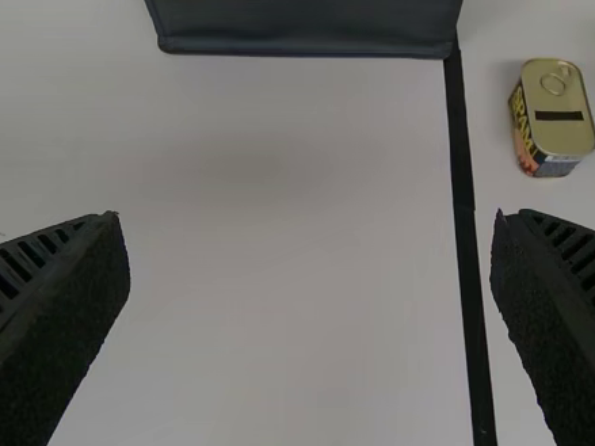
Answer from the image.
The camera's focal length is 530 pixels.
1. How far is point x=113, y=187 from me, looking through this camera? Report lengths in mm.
494
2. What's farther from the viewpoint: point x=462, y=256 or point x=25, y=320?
point x=462, y=256
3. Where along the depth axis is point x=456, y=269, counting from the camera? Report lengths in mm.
442
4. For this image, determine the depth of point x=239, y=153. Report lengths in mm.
497
